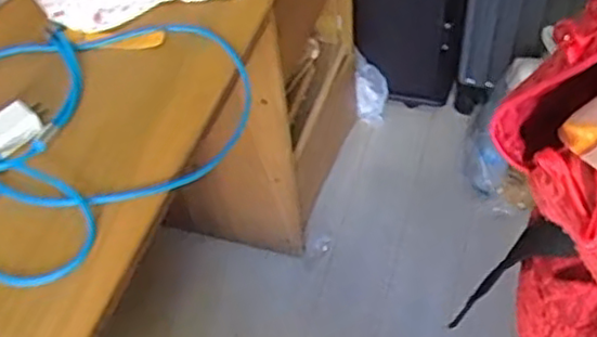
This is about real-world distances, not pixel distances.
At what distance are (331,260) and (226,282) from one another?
0.22m

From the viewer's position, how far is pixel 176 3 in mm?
806

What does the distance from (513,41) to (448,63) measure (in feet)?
0.54

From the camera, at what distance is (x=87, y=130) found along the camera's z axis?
0.71 m

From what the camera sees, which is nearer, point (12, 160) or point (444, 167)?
point (12, 160)

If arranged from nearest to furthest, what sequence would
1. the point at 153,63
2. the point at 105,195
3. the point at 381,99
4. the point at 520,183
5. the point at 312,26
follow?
the point at 105,195 → the point at 153,63 → the point at 520,183 → the point at 312,26 → the point at 381,99

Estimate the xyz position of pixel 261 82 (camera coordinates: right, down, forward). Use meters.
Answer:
(-0.056, -0.130, 1.101)

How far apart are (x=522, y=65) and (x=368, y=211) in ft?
1.46

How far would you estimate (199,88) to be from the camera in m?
0.76

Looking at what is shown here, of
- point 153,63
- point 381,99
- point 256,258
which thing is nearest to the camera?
point 153,63

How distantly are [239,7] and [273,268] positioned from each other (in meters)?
0.78

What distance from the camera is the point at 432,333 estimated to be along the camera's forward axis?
1388 millimetres

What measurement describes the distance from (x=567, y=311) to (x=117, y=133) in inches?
19.05

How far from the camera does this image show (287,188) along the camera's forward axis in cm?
133.6

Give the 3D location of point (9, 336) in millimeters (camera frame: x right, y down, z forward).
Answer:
(-228, 133, 577)

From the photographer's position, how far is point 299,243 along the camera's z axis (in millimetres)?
1506

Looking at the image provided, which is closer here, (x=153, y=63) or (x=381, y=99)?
(x=153, y=63)

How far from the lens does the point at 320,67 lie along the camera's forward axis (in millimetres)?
1441

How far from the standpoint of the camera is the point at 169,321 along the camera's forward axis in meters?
1.41

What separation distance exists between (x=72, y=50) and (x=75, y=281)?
0.906 ft

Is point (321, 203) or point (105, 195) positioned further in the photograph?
point (321, 203)

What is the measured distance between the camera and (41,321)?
1.923 feet

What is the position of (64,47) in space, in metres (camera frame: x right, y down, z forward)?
(-0.247, -0.128, 0.774)
